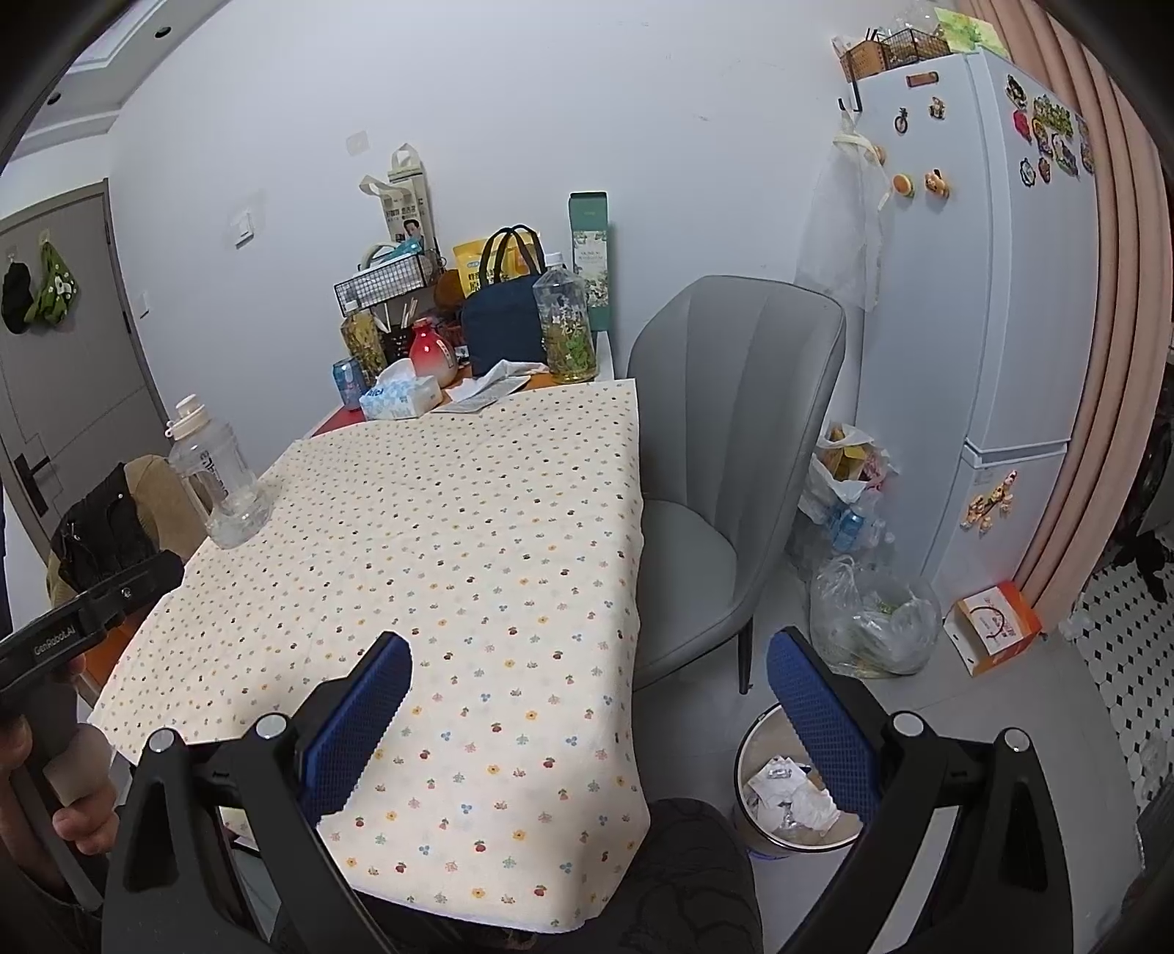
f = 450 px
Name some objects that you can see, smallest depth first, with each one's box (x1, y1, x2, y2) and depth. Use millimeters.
1. clear plastic water bottle: [167, 395, 273, 549]; 456 mm
2. trash can: [733, 704, 862, 859]; 581 mm
3. clear plastic water bottle: [533, 252, 597, 384]; 691 mm
4. tissue pack: [360, 376, 442, 420]; 735 mm
5. gray chair: [628, 276, 845, 694]; 740 mm
6. dark blue handbag: [462, 225, 546, 376]; 793 mm
7. red vase: [409, 318, 457, 387]; 828 mm
8. blue can: [333, 357, 365, 410]; 845 mm
9. clear plastic bag: [811, 556, 942, 678]; 877 mm
10. green box: [569, 192, 611, 332]; 890 mm
11. clear plastic bag: [796, 112, 892, 311]; 914 mm

